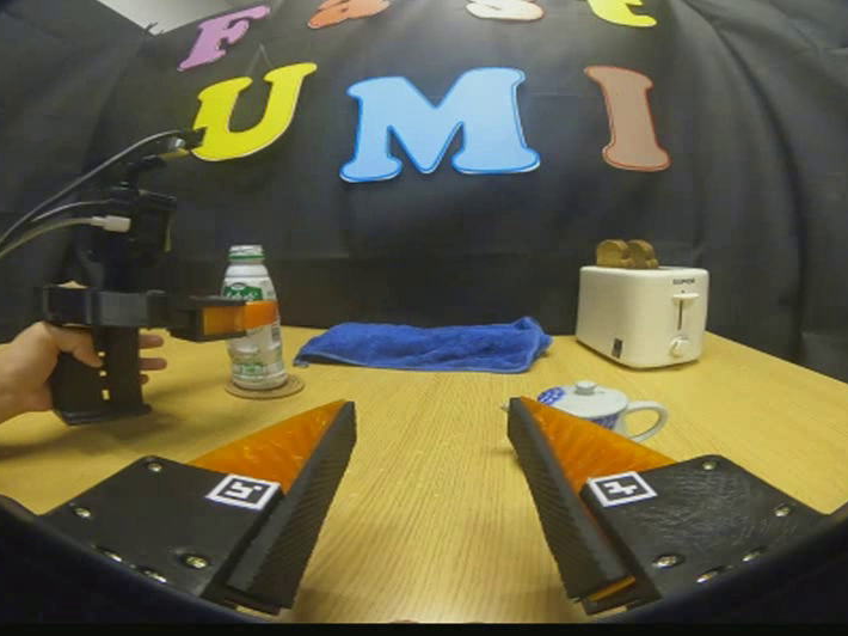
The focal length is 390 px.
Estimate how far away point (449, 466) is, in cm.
25.3
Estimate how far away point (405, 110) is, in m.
0.65
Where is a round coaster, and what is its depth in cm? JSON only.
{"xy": [292, 385], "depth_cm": 43.4}
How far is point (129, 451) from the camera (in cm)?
23.5
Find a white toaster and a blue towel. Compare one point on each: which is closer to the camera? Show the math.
White toaster: at (641, 307), depth ≈ 41.4 cm
Blue towel: at (387, 346), depth ≈ 54.1 cm
Comparison: 41.4 < 54.1
Closer to the camera: white toaster
